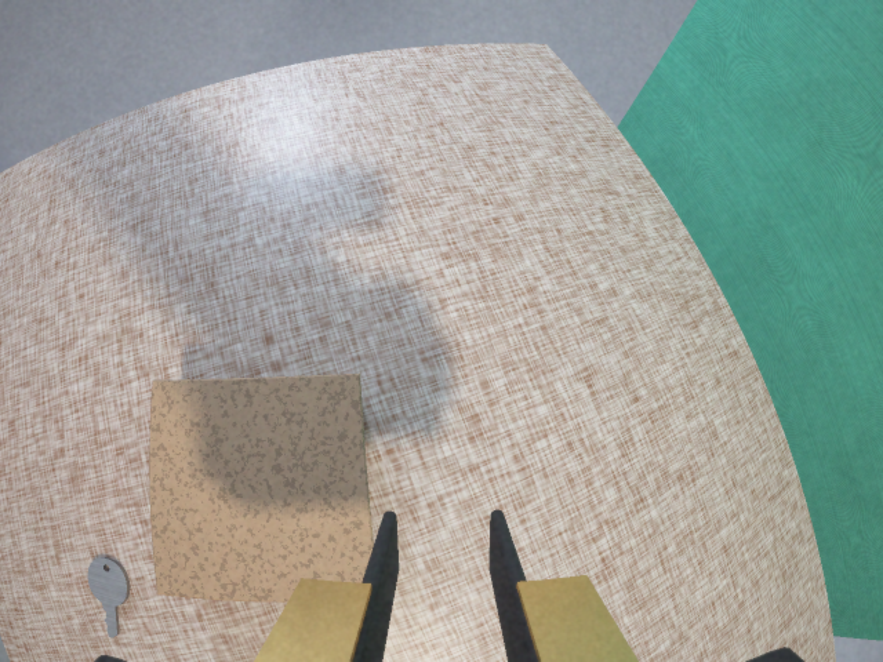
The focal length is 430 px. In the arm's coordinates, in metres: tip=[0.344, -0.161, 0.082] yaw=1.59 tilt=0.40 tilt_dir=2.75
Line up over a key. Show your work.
Key: pixel (109, 589)
Spot straight below the gripper: (413, 522)
Gap right in the picture ≈ -0.153 m
Gap up in the picture ≈ -0.051 m
Picture right, in the arm's axes = (cos(yaw), sin(yaw)) = (cos(1.59), sin(1.59)) = (-0.019, 1.000)
Picture up, in the arm's axes = (-sin(yaw), cos(yaw)) = (-1.000, -0.019)
Move = gap right · picture right + gap up · picture up = -0.153 · (-0.019, 1.000) + (-0.051) · (-1.000, -0.019) = (0.054, -0.152) m
Goal = tip + move = (0.344, -0.161) + (0.054, -0.152) = (0.398, -0.313) m
Length of the move = √(0.054² + (-0.152)²) = 0.161 m
Lined up before the move (within 0.02 m)? 0.161 ≥ 0.02, so no
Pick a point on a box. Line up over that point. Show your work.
Box: pixel (257, 486)
Spot straight below the gripper: (413, 522)
Gap right in the picture ≈ -0.062 m
Gap up in the picture ≈ 0.013 m
Picture right, in the arm's axes = (cos(yaw), sin(yaw)) = (cos(1.59), sin(1.59)) = (-0.019, 1.000)
Picture up, in the arm's axes = (-sin(yaw), cos(yaw)) = (-1.000, -0.019)
Move = gap right · picture right + gap up · picture up = -0.062 · (-0.019, 1.000) + 0.013 · (-1.000, -0.019) = (-0.012, -0.062) m
Goal = tip + move = (0.344, -0.161) + (-0.012, -0.062) = (0.332, -0.223) m
Length of the move = √((-0.012)² + (-0.062)²) = 0.063 m
Lined up before the move (within 0.02 m)? 0.063 ≥ 0.02, so no
